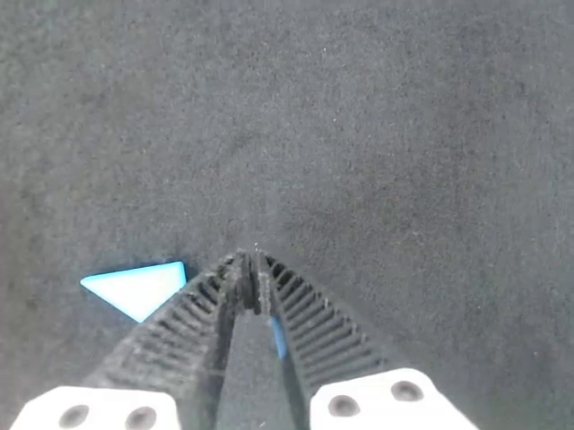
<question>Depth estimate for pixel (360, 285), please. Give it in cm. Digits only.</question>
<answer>16.3</answer>
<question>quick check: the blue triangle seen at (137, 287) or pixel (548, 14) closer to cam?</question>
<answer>blue triangle seen at (137, 287)</answer>
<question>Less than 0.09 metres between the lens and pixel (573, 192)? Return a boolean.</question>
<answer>false</answer>
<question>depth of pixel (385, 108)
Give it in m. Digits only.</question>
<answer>0.165</answer>
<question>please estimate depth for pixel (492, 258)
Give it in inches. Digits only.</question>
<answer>6.7</answer>
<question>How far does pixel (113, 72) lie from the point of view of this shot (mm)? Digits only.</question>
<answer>155</answer>
